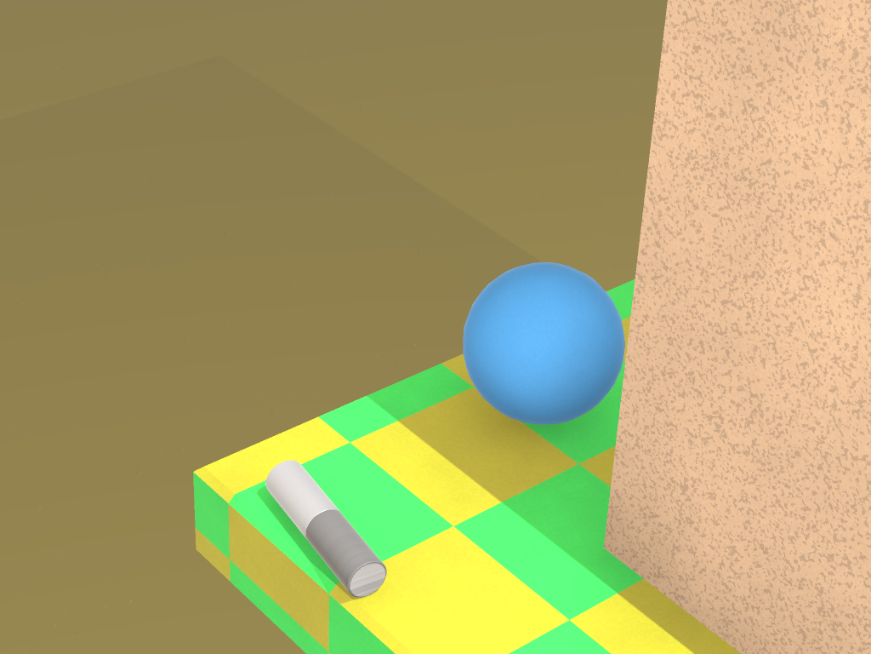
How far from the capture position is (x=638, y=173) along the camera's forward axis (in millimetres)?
2528

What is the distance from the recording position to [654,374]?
43.5 cm

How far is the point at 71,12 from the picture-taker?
2.868 metres

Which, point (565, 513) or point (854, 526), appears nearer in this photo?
point (854, 526)

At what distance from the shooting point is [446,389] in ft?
1.723

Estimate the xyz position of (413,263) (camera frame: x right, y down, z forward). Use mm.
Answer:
(-26, -76, 2317)

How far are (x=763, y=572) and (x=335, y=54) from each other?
241.0 centimetres

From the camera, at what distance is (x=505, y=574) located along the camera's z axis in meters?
0.463

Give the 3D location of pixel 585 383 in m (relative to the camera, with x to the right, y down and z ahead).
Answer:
(0.038, 0.014, 0.491)

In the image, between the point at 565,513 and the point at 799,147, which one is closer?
the point at 799,147

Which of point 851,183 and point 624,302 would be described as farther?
point 624,302

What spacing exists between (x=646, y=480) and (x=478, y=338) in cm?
6.8

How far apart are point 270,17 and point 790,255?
255.5 centimetres

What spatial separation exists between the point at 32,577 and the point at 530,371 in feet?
4.629

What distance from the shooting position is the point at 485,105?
105.21 inches

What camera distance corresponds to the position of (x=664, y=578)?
17.98 inches

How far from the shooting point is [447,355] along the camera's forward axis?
2.158 meters

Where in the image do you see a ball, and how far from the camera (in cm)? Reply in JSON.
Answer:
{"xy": [543, 343], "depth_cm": 48.6}
